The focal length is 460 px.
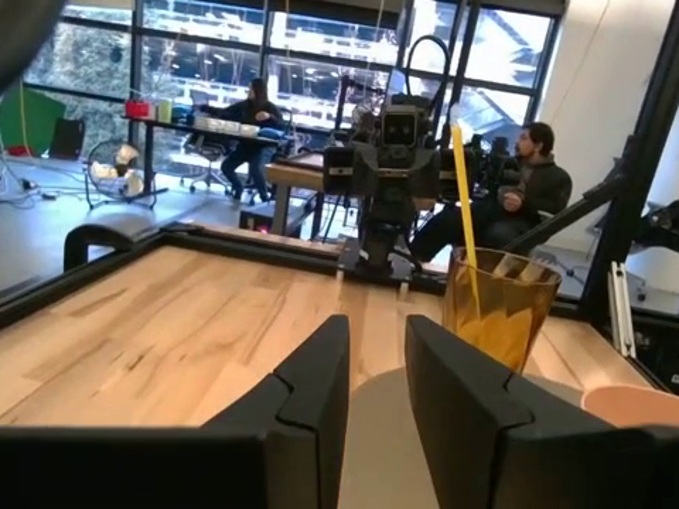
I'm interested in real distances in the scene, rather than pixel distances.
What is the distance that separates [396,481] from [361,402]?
9.8cm

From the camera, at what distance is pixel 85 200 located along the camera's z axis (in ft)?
13.947

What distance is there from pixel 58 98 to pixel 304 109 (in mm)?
2325

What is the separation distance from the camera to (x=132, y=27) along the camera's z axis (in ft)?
13.896

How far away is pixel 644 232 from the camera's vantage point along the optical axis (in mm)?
795

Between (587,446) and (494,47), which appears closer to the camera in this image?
(587,446)

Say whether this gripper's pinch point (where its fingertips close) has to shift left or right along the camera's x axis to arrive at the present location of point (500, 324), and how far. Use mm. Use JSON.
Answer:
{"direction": "right", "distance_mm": 122}

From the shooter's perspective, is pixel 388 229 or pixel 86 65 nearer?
pixel 388 229

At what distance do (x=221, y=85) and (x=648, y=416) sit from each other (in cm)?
456.3

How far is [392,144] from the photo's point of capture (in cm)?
59.2

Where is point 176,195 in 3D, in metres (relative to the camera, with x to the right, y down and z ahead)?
(-1.571, -0.565, 4.407)

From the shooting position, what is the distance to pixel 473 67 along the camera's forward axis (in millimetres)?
4317

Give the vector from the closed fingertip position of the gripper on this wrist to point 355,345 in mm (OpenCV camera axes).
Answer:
(10, 88, 435)

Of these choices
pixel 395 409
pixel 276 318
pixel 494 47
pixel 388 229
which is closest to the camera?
pixel 395 409

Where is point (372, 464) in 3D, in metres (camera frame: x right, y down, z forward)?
(0.026, 0.164, 0.356)

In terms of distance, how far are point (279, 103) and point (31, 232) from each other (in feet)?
7.885

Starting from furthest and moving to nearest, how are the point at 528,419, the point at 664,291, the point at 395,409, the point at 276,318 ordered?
the point at 664,291
the point at 276,318
the point at 395,409
the point at 528,419

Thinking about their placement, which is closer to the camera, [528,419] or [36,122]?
[528,419]

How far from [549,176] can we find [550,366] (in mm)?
2639

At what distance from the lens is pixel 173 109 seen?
4.096 m

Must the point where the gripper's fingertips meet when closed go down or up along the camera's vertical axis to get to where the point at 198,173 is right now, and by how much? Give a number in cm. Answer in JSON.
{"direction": "up", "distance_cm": 80.6}

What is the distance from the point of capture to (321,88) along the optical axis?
14.441 feet

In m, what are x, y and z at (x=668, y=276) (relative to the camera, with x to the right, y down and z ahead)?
(2.554, 0.170, 3.528)

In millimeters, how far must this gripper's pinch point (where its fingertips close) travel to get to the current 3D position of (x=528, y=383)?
44

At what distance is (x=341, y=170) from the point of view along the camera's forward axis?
587 mm

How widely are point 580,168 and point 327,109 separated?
235.8 centimetres

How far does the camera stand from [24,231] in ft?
10.731
